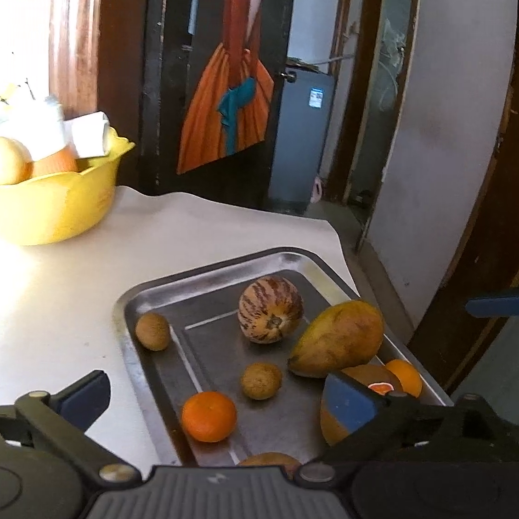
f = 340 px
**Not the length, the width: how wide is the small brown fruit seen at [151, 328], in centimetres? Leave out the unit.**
2.8

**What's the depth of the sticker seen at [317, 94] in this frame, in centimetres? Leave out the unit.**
151.4

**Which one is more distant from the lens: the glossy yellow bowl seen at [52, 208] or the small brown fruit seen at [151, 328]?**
glossy yellow bowl

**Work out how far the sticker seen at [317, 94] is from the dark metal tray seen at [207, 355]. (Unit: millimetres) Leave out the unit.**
1739

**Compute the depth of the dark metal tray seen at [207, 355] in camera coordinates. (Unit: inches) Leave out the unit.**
9.8

